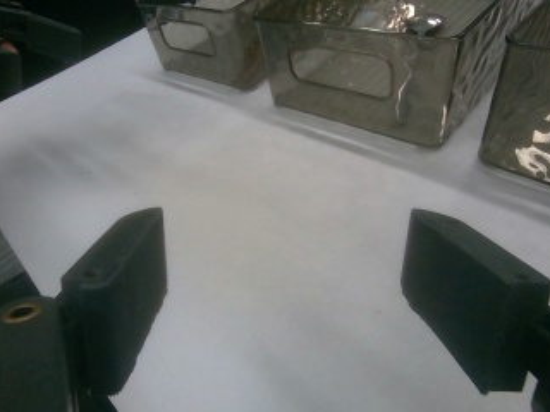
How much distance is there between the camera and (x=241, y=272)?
0.216 meters

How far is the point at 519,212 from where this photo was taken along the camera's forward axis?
0.698 feet

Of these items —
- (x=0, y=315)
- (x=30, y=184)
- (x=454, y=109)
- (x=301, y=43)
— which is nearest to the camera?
(x=0, y=315)

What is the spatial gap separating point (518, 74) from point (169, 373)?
22.7cm

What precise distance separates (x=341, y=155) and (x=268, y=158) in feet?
0.175

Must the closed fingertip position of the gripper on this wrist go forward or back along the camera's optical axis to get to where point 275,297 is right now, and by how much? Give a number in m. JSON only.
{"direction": "forward", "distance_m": 0.088}

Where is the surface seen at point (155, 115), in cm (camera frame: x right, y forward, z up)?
(-11.9, 36.3, 9.0)

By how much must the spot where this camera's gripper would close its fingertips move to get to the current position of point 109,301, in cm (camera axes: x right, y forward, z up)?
(-3.1, -4.8, -1.0)

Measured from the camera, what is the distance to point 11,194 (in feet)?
1.022

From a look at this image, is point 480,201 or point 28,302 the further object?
point 480,201

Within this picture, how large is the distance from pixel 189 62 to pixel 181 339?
0.987 feet

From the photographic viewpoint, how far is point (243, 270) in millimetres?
216

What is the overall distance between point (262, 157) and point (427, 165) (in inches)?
4.55

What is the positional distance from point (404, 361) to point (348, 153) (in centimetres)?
14.9

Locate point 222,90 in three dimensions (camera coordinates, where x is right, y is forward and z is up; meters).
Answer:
(-0.053, 0.373, 0.117)

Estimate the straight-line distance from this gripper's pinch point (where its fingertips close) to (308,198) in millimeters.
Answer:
137

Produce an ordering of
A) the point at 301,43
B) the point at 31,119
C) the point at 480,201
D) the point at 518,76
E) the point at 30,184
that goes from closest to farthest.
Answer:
the point at 518,76
the point at 480,201
the point at 301,43
the point at 30,184
the point at 31,119

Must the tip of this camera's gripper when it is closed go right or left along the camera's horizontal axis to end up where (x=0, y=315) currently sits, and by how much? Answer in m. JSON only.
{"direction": "left", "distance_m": 0.049}

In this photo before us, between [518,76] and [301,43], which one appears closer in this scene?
[518,76]

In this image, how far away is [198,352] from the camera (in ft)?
0.610

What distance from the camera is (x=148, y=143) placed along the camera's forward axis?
32.9 centimetres

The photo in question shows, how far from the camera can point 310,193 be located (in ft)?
0.823

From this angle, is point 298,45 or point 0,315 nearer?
point 0,315

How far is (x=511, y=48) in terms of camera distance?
0.613 ft

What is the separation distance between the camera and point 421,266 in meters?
0.090

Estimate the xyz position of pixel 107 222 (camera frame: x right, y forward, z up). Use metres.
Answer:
(-0.123, 0.266, -0.012)

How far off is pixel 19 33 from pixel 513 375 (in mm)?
344
